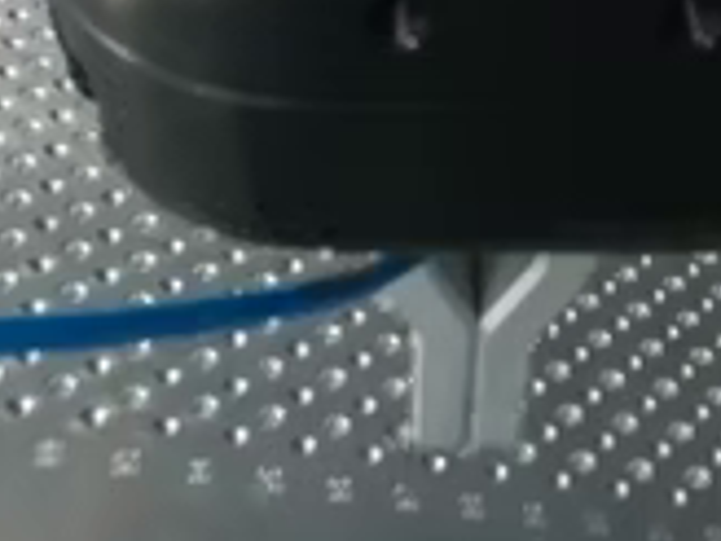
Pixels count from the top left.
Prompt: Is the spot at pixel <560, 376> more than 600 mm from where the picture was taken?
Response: nope

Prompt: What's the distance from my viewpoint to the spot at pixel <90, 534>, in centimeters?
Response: 33 cm

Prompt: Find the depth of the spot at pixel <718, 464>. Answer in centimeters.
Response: 43 cm

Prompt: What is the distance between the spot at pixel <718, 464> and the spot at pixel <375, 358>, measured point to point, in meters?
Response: 0.12 m

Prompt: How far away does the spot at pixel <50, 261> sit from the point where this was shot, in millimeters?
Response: 408 mm

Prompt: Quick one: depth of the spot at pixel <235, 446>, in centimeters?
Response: 37 cm

